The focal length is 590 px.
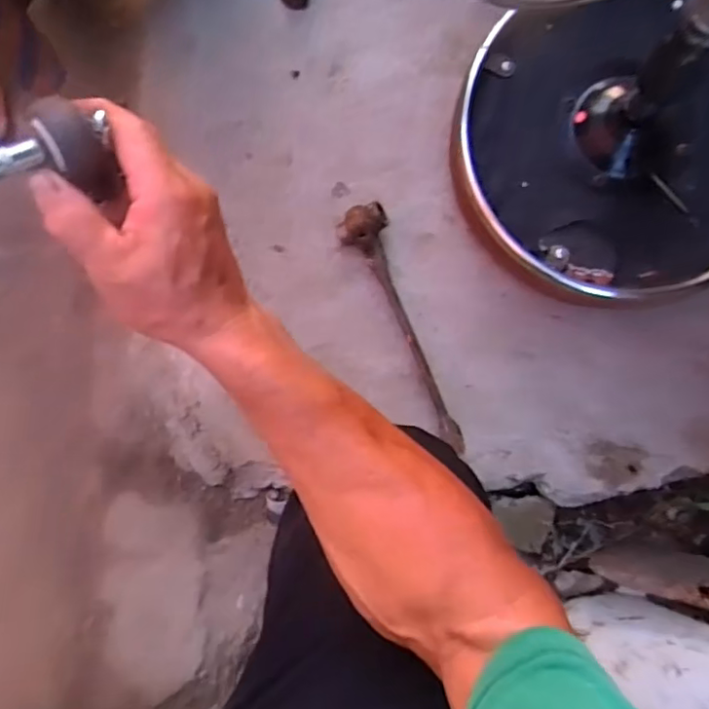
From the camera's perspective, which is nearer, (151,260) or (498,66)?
(151,260)

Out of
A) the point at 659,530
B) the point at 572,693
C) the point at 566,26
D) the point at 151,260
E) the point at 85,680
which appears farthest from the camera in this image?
the point at 659,530

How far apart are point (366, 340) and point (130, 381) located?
0.276 m

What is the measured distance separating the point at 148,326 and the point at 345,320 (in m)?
0.333

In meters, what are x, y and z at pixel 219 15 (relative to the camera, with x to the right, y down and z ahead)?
(-0.154, -0.387, 0.667)

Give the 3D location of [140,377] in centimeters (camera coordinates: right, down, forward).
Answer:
(-24.4, 2.6, 66.7)

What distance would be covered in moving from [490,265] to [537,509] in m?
0.283

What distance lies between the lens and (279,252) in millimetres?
647

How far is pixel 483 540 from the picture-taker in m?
0.322

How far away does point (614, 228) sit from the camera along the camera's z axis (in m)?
0.572

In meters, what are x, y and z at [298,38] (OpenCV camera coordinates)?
(-0.063, -0.358, 0.663)

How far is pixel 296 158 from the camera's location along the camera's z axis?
0.650m

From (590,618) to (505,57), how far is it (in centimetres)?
59.8

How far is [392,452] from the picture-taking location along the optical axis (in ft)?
1.090

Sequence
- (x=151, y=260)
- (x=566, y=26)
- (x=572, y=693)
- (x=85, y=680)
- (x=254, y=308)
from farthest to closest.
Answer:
(x=85, y=680) > (x=566, y=26) > (x=254, y=308) > (x=151, y=260) > (x=572, y=693)

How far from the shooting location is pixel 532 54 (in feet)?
1.892

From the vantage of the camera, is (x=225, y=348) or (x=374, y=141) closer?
(x=225, y=348)

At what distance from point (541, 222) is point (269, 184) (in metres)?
0.293

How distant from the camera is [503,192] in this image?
594mm

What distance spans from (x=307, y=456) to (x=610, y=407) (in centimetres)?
43.9

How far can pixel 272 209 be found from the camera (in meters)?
0.648

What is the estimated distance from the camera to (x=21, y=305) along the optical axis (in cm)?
68.7

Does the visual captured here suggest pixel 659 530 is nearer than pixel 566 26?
No
